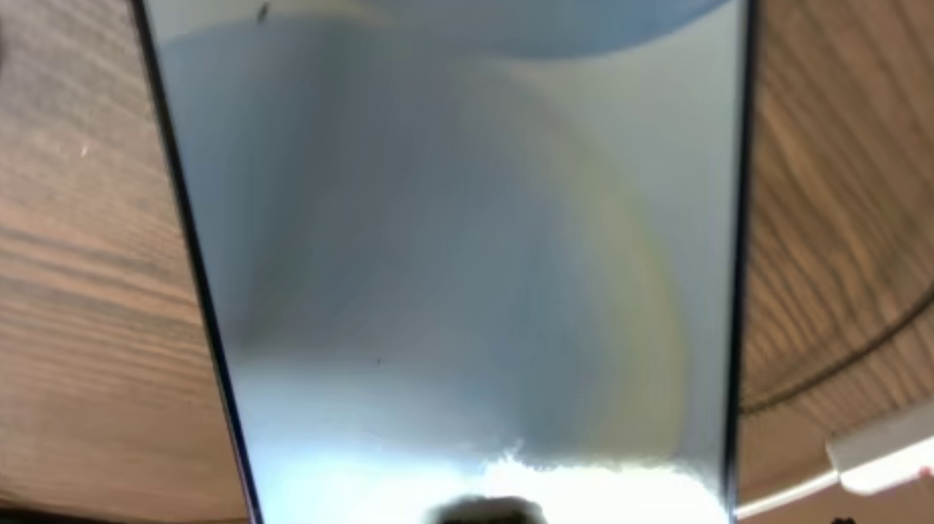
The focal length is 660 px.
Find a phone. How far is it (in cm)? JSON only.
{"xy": [458, 137], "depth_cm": 7.9}
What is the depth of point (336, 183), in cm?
8.2
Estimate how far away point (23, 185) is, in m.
0.17
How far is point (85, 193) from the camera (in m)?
0.17
